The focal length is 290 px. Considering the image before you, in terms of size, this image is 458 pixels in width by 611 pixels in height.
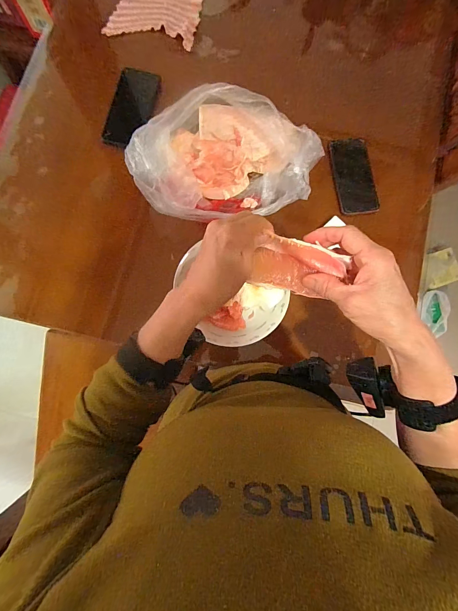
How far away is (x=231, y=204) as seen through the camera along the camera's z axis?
49.8 cm

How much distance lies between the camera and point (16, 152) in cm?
54.6

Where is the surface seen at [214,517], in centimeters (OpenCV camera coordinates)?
(-0.9, 13.1, 18.1)

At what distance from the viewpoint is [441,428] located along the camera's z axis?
273mm

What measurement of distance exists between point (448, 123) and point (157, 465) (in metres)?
0.80

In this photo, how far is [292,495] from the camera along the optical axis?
0.633ft

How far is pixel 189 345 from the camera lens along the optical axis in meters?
0.36

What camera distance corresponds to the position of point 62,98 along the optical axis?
22.33 inches

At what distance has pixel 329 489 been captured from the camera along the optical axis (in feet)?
0.64

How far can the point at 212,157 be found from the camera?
50.1 cm

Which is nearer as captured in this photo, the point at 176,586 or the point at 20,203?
the point at 176,586

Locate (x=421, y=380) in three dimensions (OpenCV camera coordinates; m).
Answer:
(0.173, 0.067, 0.263)

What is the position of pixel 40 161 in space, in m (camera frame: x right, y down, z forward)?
(-0.358, -0.274, 0.556)

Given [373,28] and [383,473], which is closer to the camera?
[383,473]

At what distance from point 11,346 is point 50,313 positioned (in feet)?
3.51

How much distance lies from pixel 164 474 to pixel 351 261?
0.24 metres

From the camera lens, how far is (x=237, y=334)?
1.639 ft

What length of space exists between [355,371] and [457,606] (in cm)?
19.9

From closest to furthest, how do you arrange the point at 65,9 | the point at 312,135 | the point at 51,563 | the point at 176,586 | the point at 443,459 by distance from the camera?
the point at 176,586 → the point at 51,563 → the point at 443,459 → the point at 312,135 → the point at 65,9

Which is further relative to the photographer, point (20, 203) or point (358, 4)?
point (358, 4)

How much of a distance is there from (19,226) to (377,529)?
65.0 centimetres

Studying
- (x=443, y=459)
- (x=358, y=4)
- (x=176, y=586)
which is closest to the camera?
(x=176, y=586)

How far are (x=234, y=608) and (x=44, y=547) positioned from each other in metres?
0.13
